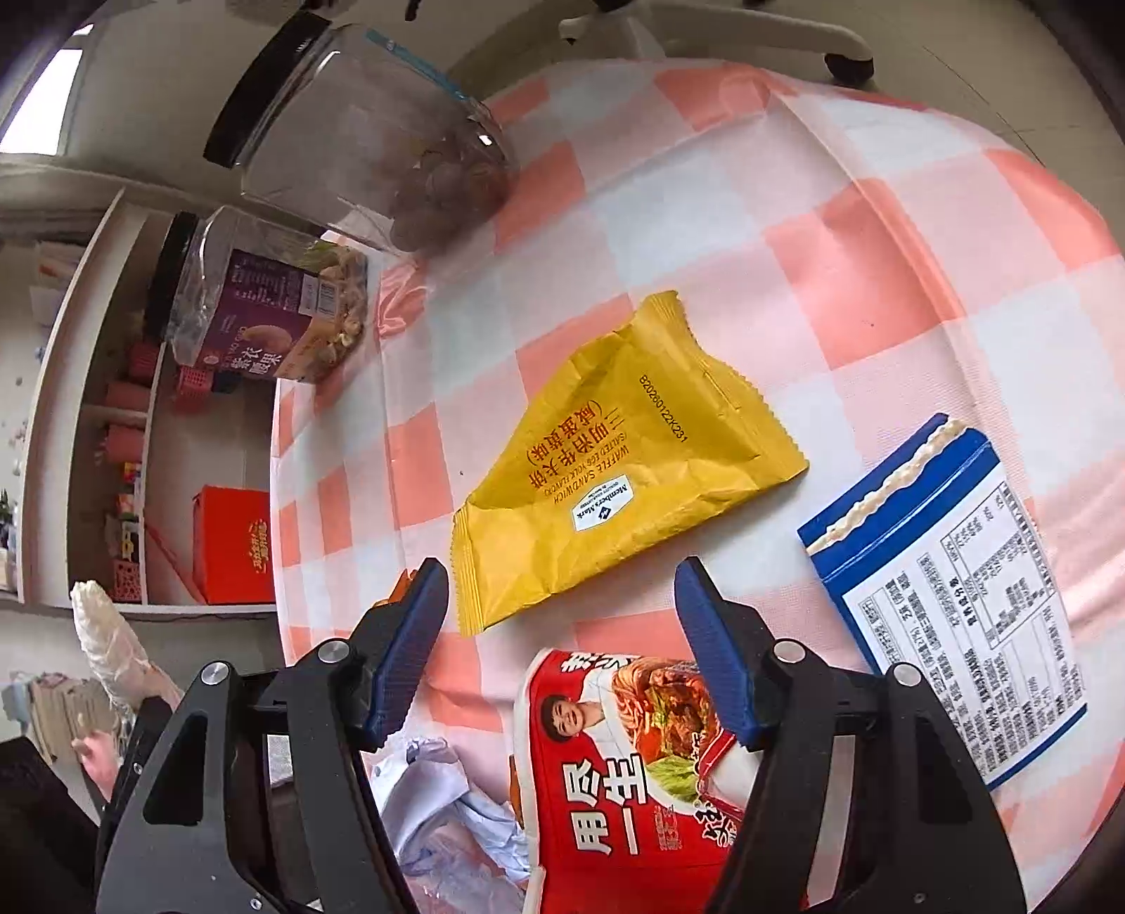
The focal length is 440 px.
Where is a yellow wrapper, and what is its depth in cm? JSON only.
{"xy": [646, 436], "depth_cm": 13.7}
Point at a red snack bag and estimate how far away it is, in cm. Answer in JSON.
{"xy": [634, 785], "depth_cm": 9.5}
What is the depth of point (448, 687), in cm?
18.8
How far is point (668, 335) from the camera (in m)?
0.132
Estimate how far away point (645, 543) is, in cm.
13.0
